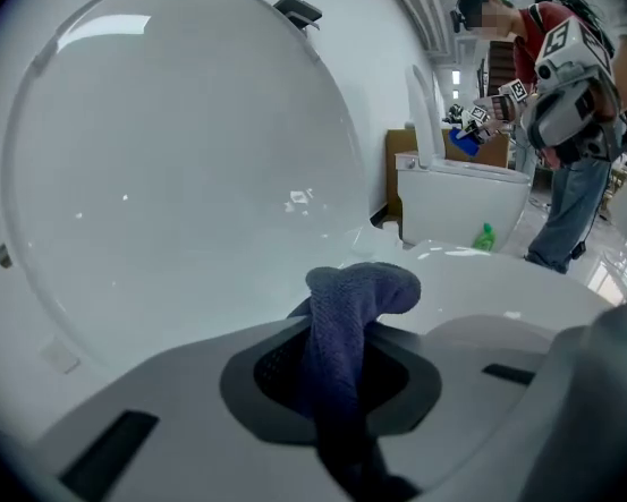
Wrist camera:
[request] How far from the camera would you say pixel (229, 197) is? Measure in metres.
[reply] Around 0.124 metres
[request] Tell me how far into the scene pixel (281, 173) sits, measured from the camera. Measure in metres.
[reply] Around 0.152 metres
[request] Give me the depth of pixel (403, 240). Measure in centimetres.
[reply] Around 93.2 centimetres
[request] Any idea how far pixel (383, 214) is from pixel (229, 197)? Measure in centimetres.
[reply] Around 127.9 centimetres
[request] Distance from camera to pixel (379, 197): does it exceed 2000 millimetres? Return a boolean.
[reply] False
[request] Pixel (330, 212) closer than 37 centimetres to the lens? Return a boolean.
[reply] True
